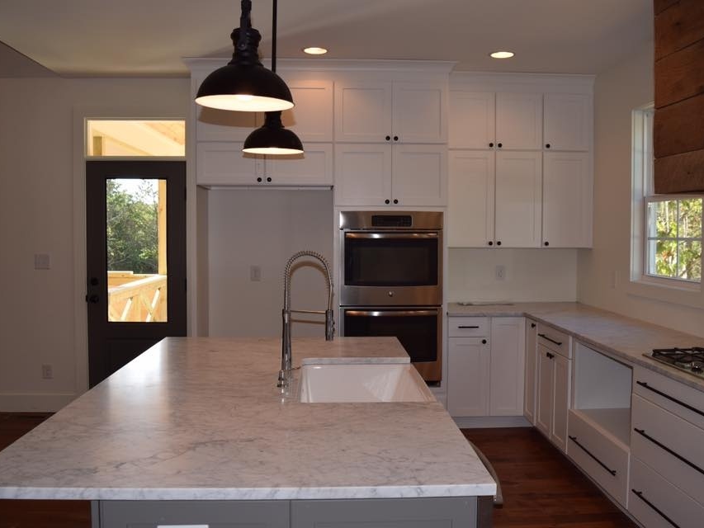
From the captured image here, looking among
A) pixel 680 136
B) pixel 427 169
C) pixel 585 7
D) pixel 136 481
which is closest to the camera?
pixel 136 481

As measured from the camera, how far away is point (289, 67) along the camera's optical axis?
13.7ft

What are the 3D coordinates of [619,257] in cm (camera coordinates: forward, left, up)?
(410, -178, 4)

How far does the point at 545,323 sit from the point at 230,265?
2361 millimetres

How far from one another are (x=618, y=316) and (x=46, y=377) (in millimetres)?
4156

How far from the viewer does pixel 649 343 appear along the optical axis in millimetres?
3052

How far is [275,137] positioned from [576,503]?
7.85 feet

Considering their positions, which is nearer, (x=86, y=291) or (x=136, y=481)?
(x=136, y=481)

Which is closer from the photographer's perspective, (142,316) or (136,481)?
(136,481)

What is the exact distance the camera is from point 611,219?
4174 millimetres

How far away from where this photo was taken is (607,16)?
320 cm

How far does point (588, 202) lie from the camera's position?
4452mm

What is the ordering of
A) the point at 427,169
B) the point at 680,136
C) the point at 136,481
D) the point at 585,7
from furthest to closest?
1. the point at 427,169
2. the point at 585,7
3. the point at 680,136
4. the point at 136,481

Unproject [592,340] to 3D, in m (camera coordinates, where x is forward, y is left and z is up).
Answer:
(3.17, -1.24, -0.39)

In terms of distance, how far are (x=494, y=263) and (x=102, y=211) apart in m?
3.00

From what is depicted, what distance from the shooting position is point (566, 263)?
4.80 meters

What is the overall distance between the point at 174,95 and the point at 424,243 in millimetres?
2152

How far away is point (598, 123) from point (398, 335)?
2059mm

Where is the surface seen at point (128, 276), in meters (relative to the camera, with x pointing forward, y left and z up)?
(4.73, 1.69, -0.10)

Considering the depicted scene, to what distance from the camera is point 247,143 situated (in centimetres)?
252

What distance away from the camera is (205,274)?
4.68 m

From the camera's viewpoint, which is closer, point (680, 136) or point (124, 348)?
point (680, 136)

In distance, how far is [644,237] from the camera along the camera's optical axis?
387 cm
